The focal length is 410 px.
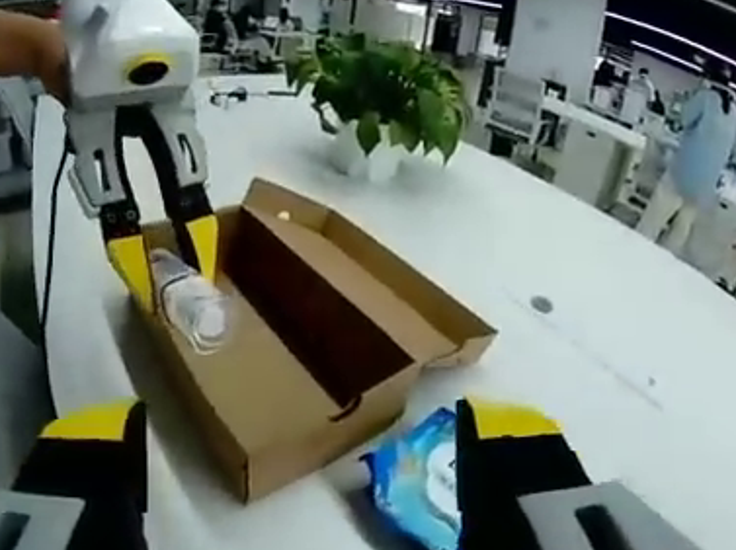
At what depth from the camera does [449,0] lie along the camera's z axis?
534.9 cm

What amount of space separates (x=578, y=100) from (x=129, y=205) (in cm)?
590.1

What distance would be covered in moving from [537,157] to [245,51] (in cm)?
427.9

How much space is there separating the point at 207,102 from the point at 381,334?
1175 millimetres

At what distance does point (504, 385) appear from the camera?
43.5 cm

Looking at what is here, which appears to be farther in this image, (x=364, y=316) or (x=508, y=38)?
(x=508, y=38)

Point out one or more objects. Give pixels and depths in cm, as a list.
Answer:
- potted plant (389, 100): 69.8 cm
- open brown shoe box (328, 350): 39.2 cm
- pack (424, 480): 28.2 cm
- bottle (194, 305): 18.9 cm

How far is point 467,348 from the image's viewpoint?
35.6 cm

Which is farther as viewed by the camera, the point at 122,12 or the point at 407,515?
the point at 407,515

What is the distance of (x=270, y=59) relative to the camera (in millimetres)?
5017

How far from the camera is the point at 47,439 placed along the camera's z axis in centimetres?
7.2

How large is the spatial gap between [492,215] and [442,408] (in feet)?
1.795

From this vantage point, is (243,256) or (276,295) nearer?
(276,295)

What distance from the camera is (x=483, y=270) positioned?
0.628 metres

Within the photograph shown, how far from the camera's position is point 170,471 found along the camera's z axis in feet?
0.913

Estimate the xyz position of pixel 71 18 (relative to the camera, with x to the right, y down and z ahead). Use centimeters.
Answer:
(-14.7, -12.8, 13.7)

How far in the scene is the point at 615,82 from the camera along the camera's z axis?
4.807 m

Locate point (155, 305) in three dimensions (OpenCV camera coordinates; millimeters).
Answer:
(-121, 20, 215)
